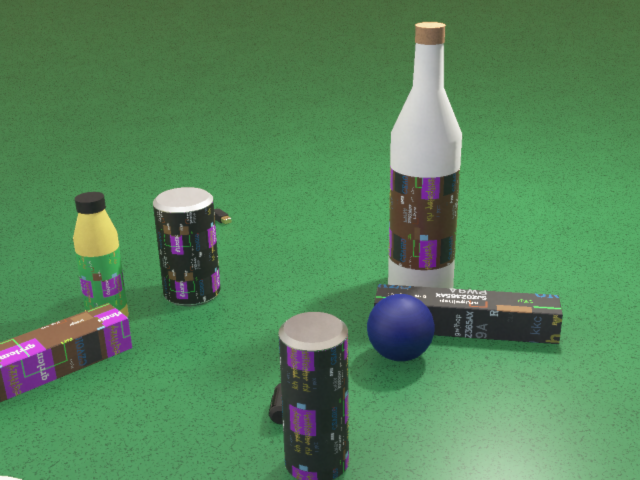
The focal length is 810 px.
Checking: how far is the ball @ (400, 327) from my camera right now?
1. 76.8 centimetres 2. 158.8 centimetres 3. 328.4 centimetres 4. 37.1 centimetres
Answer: 1. 76.8 centimetres
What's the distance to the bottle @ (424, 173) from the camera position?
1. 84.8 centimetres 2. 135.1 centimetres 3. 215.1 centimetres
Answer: 1. 84.8 centimetres
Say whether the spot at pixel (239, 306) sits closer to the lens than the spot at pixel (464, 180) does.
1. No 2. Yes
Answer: 2. Yes
